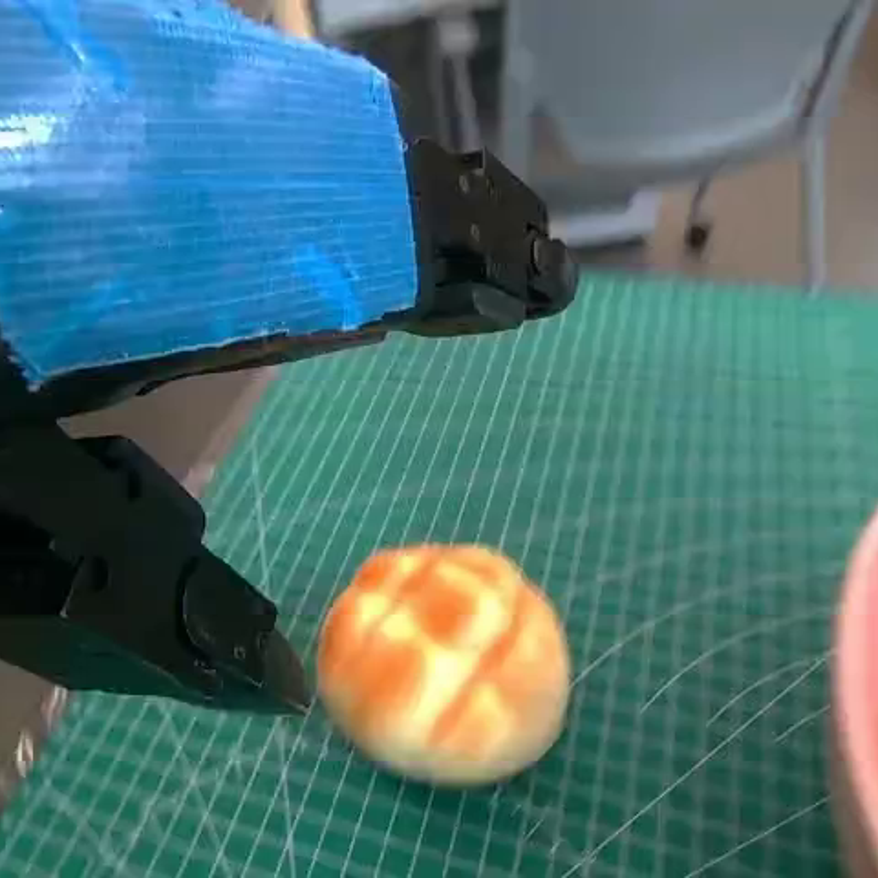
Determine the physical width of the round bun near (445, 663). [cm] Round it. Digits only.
8
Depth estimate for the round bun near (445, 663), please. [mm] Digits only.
199
